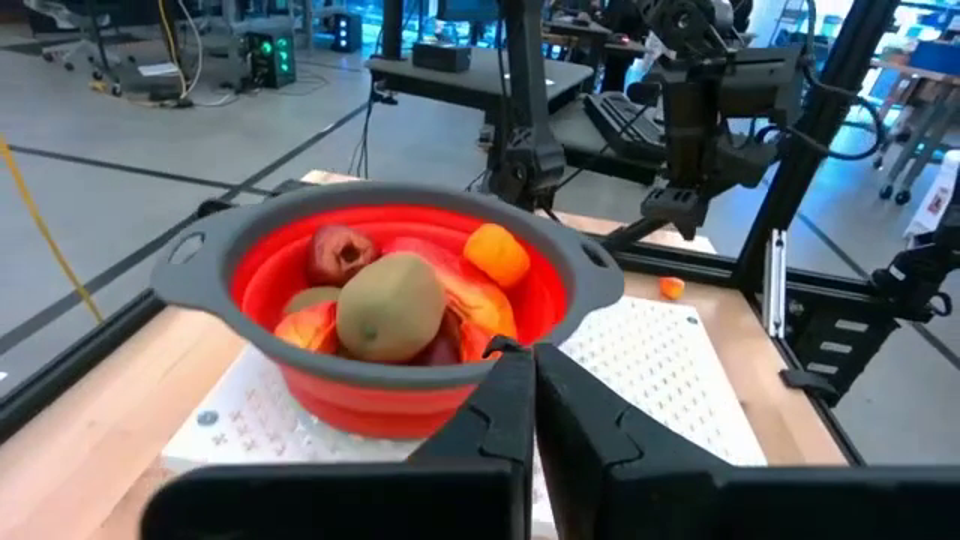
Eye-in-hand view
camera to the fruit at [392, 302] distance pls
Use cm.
~21.7cm
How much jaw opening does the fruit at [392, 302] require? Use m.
~0.057m
